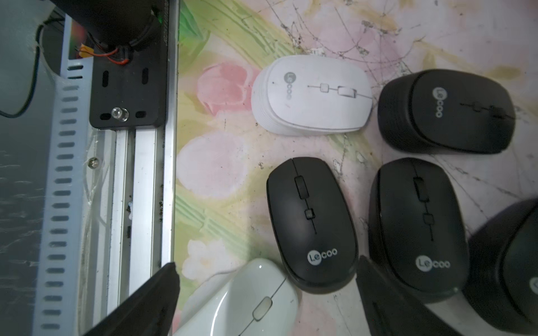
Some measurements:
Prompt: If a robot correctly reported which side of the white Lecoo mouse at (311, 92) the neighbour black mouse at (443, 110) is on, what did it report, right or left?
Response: right

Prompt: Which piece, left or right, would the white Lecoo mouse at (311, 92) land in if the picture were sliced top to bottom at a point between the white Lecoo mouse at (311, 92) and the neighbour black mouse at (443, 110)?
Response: left

